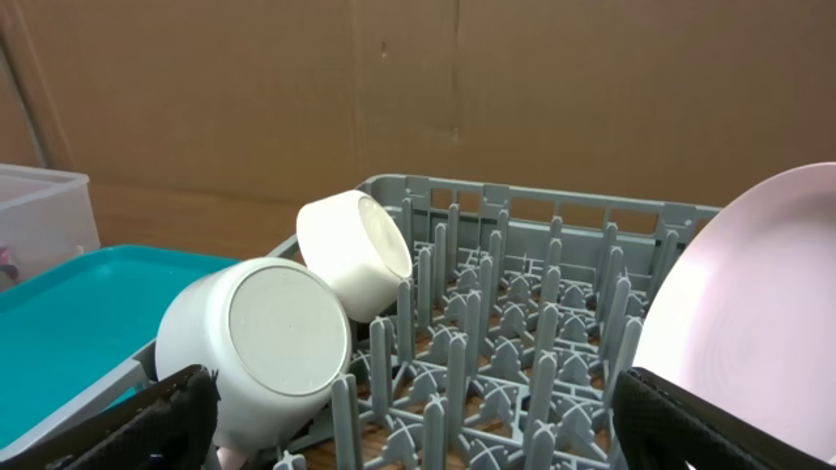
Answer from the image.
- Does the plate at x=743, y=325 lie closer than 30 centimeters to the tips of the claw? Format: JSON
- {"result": true}
